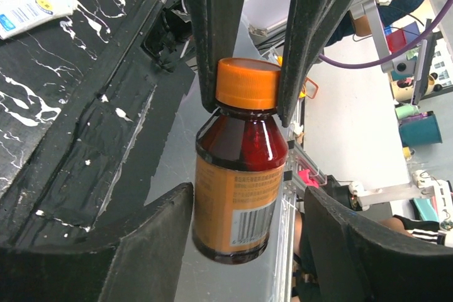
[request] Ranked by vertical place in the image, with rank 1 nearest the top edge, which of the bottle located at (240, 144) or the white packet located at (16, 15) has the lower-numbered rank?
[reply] The white packet
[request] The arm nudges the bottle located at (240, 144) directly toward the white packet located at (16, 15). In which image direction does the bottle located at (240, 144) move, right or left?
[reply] Left
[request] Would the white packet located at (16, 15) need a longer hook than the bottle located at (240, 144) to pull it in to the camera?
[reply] Yes
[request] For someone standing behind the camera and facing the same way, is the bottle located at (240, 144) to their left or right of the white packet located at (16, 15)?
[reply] Right
